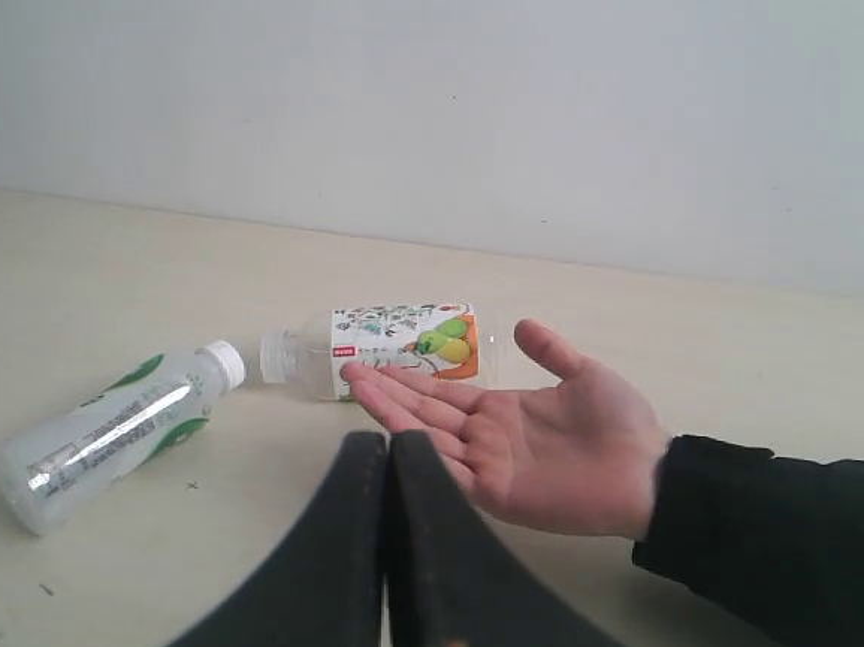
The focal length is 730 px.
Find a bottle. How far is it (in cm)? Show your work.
Pixel: (59, 465)
Opposite edges: (6, 497), (242, 362)
Apparent size = √((242 - 6)² + (497 - 362)²) = 272 px
Actual size ≈ 18.2 cm
Distance = focal length × actual size / apparent size = 730 × 18.2 / 272 = 48.8 cm
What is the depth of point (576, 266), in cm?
76.3
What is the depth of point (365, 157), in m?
0.785
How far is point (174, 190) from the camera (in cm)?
89.9
